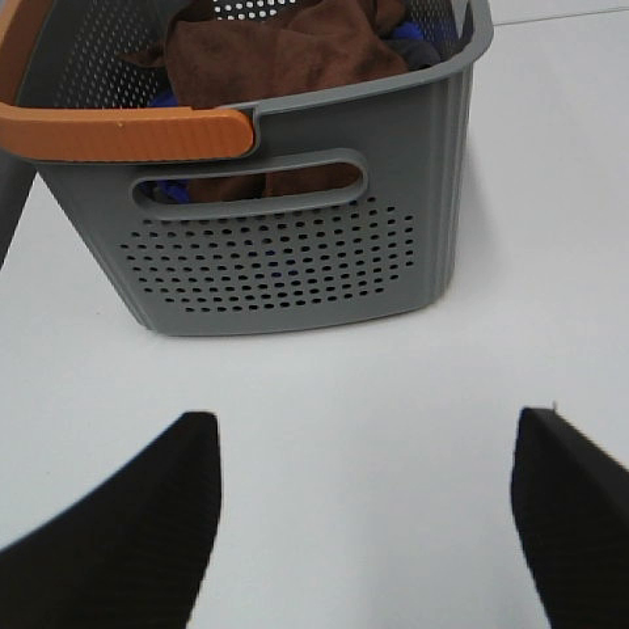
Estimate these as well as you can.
**Question:** aim check on the grey perforated basket at (290,249), tolerance 1.8 inches
Answer in JSON.
**Answer:** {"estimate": false}

**Question:** the dark reddish-brown towel at (281,59) less than 20 inches from the end effector fingertips
Answer in JSON.
**Answer:** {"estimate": true}

**Question:** How far forward must the end effector still travel before its fingertips draw level with the grey perforated basket at (290,249) in inches? Answer in JSON.
**Answer:** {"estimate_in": 10.2}

**Question:** Which direction, up or down in its own view, must the hand go to point right at the orange handle at (105,133)? Answer in JSON.
**Answer:** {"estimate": "up"}

**Question:** how far ahead of the gripper tips is the orange handle at (105,133) along its axis
(in inches) Answer in JSON.
**Answer:** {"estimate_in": 7.9}

**Question:** Determine the left-right offset of the orange handle at (105,133) from the fingertips. (in inches) Answer in JSON. Use signs: + is right.
**Answer:** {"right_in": -4.5}

